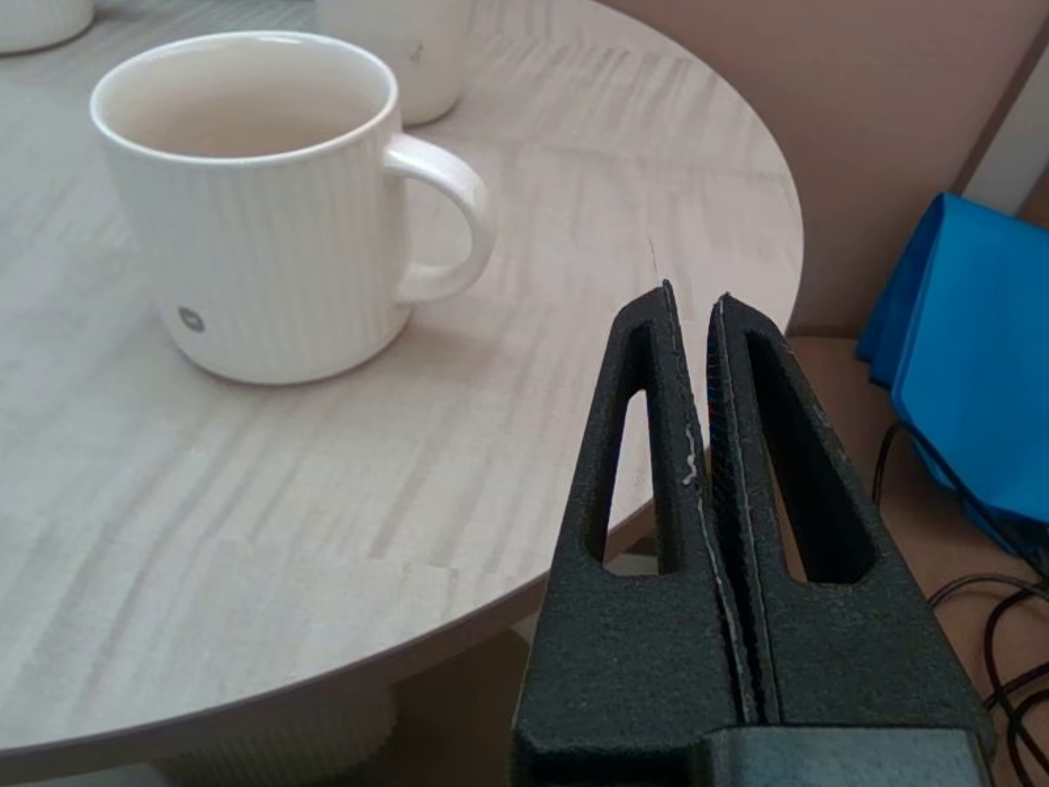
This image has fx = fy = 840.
Q: Does a 59 mm opening suffice to grasp the cup across its width? Answer in JSON.
A: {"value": false}
Q: So how far away from us is the cup in this picture in mm? Answer in JSON.
A: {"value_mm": 240}
